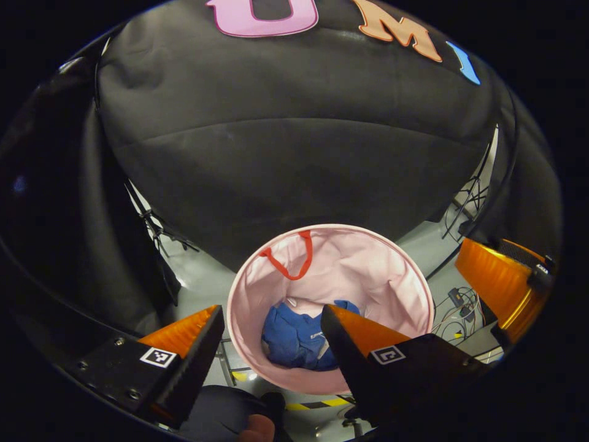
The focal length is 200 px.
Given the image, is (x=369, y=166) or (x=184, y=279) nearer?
(x=369, y=166)

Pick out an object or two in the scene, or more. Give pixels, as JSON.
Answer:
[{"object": "pink laundry hamper", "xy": [400, 288]}, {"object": "blue clothes", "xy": [296, 341]}]

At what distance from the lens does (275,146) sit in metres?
0.465

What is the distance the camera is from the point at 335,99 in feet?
1.298

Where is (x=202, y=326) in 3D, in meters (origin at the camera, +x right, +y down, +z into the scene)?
(-0.059, 0.081, 0.103)

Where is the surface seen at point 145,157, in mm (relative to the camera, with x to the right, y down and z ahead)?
(-397, -202, 391)

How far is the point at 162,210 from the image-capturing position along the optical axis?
0.528 meters

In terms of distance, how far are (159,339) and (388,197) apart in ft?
2.077

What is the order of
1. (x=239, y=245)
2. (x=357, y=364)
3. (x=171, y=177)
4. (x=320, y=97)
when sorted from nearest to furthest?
(x=357, y=364) → (x=320, y=97) → (x=171, y=177) → (x=239, y=245)

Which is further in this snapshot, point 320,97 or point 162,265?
point 162,265

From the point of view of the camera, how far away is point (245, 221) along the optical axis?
0.624 m

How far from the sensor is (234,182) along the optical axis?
513mm

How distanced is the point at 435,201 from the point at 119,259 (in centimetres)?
103.7

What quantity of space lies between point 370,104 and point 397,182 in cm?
26.7

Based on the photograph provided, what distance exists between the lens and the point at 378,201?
0.574m

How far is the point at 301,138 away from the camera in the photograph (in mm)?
462

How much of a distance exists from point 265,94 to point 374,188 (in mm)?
416

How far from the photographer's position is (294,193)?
581mm
